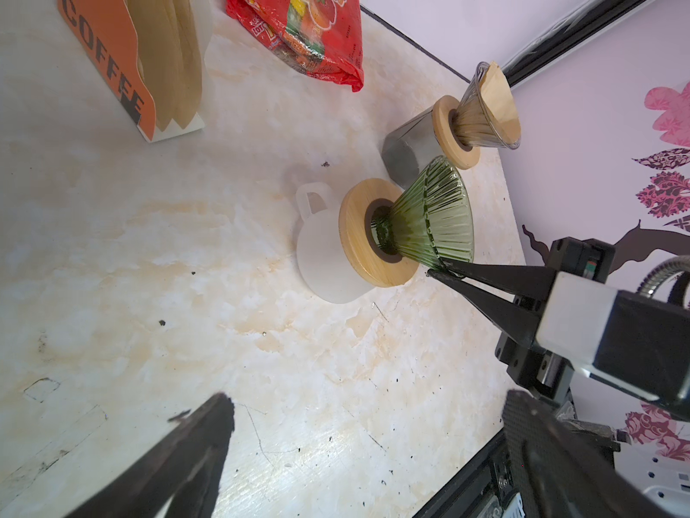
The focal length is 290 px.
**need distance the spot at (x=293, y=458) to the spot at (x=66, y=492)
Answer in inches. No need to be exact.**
approx 6 in

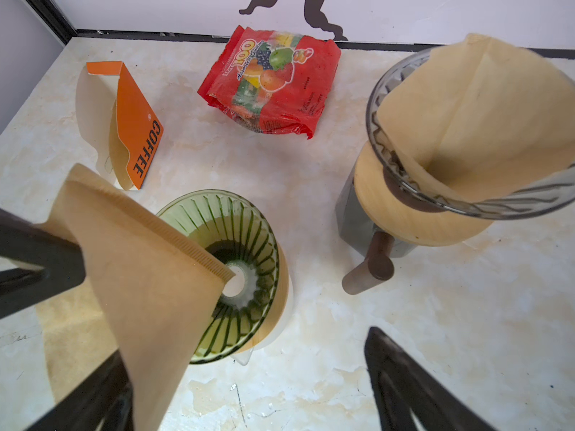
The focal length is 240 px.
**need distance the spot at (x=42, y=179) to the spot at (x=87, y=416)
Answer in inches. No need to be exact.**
approx 19 in

